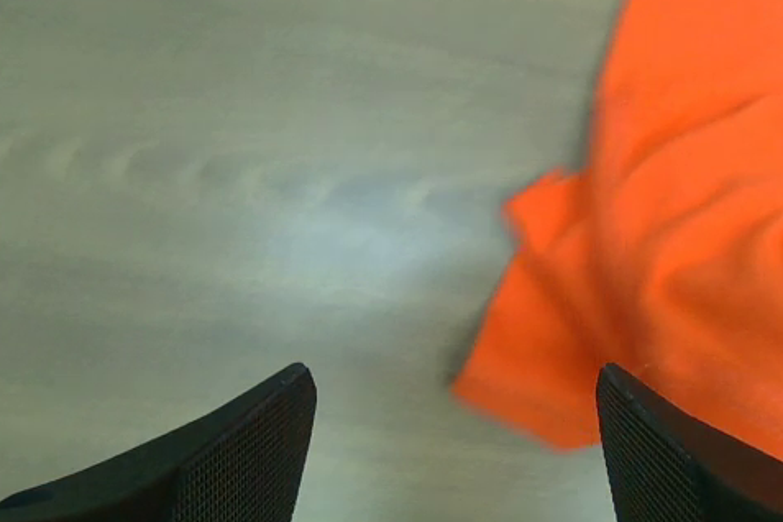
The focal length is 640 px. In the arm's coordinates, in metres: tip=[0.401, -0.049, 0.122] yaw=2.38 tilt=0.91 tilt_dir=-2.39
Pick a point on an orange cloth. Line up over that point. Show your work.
Orange cloth: pixel (772, 240)
Spot straight below the gripper: (444, 355)
Gap right in the picture ≈ 0.109 m
Gap up in the picture ≈ 0.039 m
Picture right, in the arm's axes = (cos(yaw), sin(yaw)) = (cos(2.38), sin(2.38)) = (-0.724, 0.690)
Picture up, in the arm's axes = (-sin(yaw), cos(yaw)) = (-0.690, -0.724)
Move = gap right × picture right + gap up × picture up = 0.109 × (-0.724, 0.690) + 0.039 × (-0.690, -0.724) = (-0.106, 0.047) m
New position = tip + move = (0.401, -0.049) + (-0.106, 0.047) = (0.295, -0.002) m
Distance to move = √((-0.106)² + 0.047²) = 0.116 m
Lined up before the move (within 0.02 m)? 0.116 ≥ 0.02, so no
